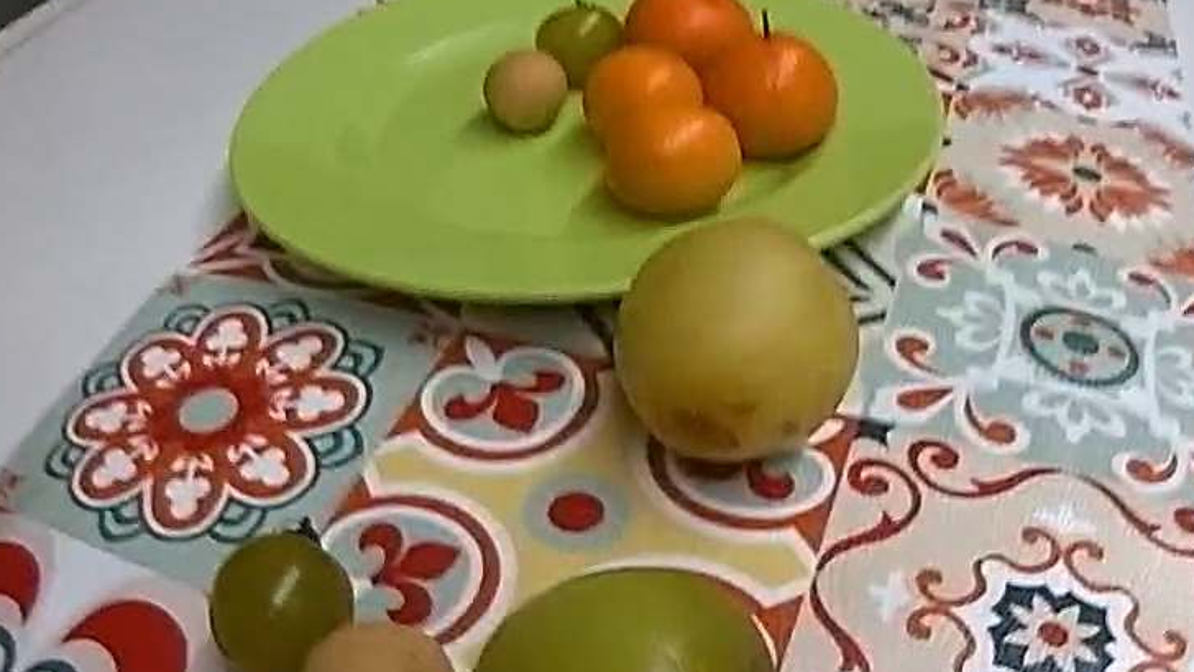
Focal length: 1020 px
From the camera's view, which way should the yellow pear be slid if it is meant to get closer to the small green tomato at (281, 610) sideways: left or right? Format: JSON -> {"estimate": "left"}
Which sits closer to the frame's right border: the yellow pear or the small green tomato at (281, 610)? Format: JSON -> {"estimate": "the yellow pear"}
